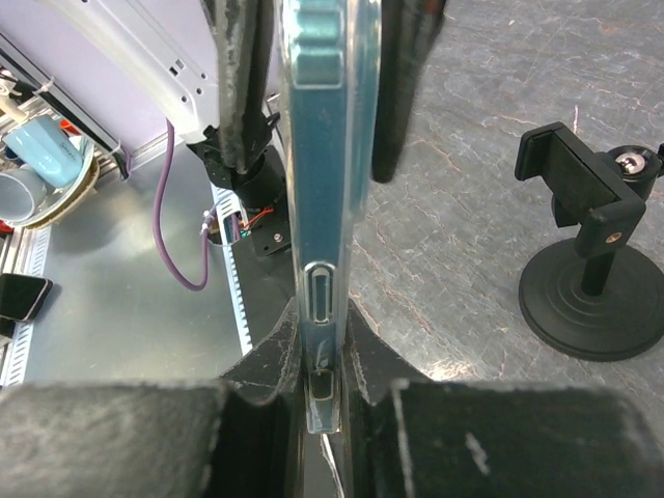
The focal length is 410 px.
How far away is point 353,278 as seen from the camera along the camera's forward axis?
1.486 ft

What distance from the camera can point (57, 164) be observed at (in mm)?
703

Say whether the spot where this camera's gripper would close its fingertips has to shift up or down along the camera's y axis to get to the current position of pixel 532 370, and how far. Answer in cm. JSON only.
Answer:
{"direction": "down", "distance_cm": 8.1}

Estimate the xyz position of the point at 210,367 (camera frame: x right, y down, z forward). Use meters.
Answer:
(-0.137, 0.135, 0.462)

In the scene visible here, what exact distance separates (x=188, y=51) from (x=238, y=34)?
725mm

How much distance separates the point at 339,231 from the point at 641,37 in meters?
0.602

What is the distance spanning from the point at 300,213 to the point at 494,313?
1.156ft

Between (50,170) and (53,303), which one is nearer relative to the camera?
(53,303)

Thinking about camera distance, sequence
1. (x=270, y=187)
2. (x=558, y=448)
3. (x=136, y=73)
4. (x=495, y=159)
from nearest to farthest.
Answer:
(x=558, y=448) → (x=136, y=73) → (x=495, y=159) → (x=270, y=187)

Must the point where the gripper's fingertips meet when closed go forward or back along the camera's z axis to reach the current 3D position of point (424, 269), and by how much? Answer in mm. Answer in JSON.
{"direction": "forward", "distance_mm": 277}

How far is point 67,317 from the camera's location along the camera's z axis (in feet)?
1.986

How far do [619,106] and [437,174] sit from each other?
0.675 feet

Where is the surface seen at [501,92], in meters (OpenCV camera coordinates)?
(0.219, -0.201, 0.514)

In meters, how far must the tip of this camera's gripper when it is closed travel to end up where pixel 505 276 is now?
0.294

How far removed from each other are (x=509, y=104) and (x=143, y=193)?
0.590 metres

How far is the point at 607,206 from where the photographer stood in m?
0.189

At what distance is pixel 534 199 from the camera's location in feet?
1.379

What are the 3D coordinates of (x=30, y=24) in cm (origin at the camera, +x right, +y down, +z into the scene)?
(-44.0, -33.1, 59.0)

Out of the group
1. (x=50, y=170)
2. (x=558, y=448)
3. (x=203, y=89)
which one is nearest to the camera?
(x=558, y=448)

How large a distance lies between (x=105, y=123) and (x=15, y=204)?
204mm

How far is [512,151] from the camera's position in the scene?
18.16 inches

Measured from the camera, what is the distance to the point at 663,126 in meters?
0.409

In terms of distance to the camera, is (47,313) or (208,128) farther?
(47,313)

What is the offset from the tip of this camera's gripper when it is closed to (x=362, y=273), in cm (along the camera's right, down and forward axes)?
(3.8, 0.5, 30.3)

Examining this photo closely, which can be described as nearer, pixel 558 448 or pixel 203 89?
pixel 558 448

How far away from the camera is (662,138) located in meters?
0.402

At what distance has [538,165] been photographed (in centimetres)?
24.0
